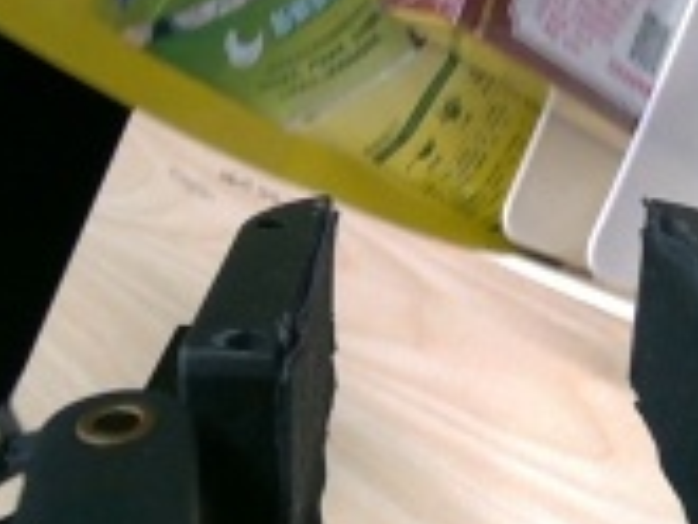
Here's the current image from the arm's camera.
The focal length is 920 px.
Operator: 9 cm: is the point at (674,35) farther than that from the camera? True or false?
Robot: true
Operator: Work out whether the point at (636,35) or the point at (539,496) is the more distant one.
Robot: the point at (539,496)
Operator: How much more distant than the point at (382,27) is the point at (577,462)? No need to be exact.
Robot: 8 cm
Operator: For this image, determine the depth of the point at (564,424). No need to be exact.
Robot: 27 cm
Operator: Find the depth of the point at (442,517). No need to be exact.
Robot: 29 cm
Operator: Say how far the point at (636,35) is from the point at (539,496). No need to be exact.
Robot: 14 cm
